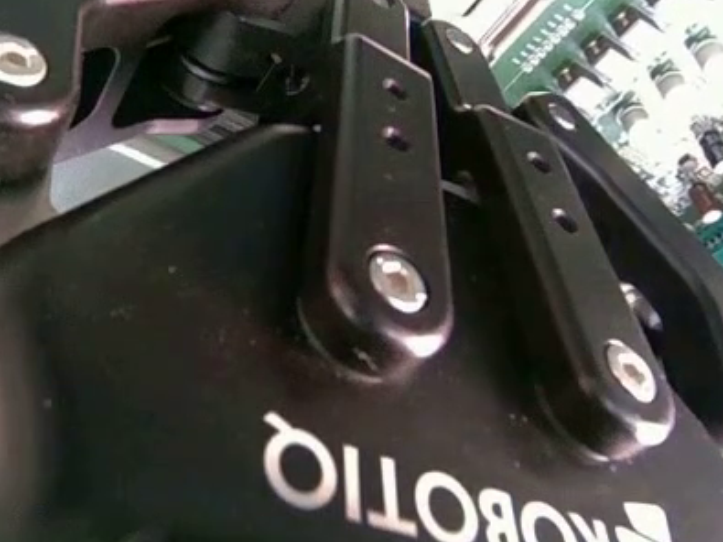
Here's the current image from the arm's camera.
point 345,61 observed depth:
89 mm.
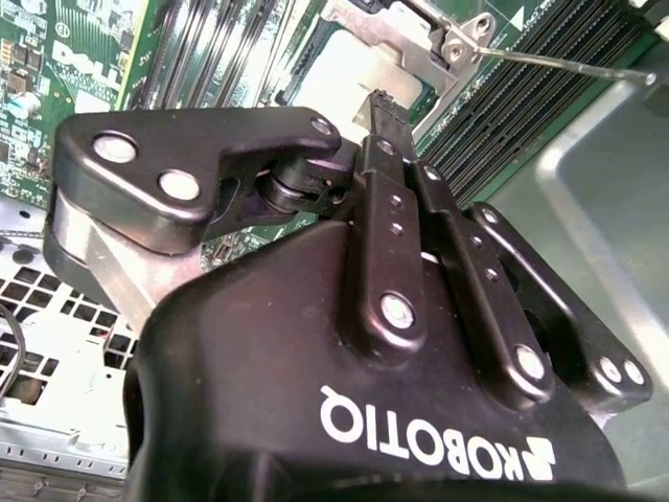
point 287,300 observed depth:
63 mm.
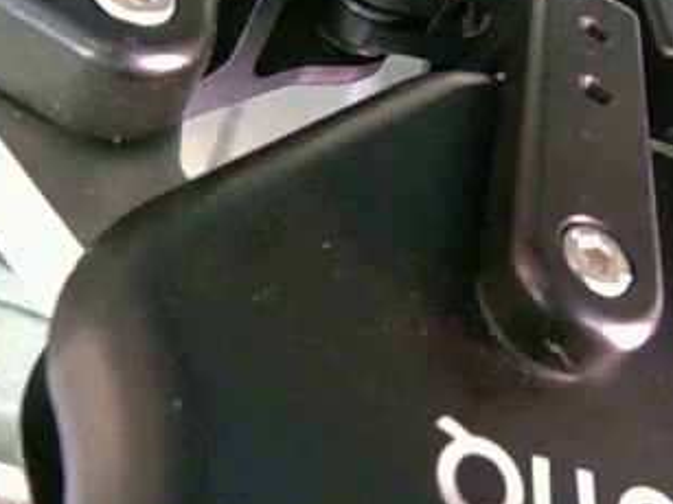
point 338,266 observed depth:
63 mm.
